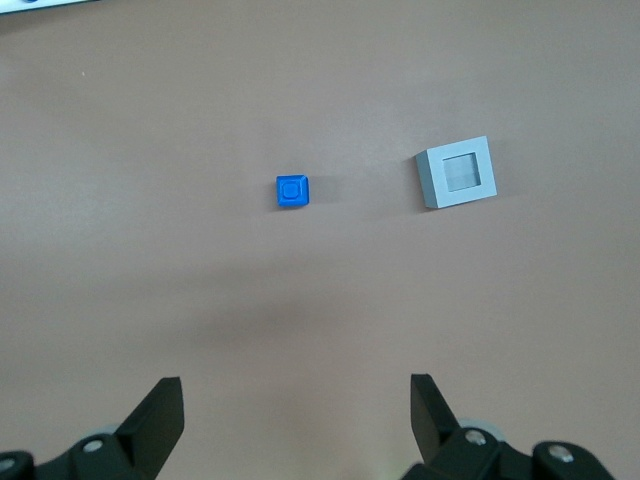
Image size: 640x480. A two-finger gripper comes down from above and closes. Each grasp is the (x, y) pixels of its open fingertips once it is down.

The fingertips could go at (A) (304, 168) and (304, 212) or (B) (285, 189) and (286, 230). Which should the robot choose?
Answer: A

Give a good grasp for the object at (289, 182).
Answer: [[272, 191], [315, 190]]

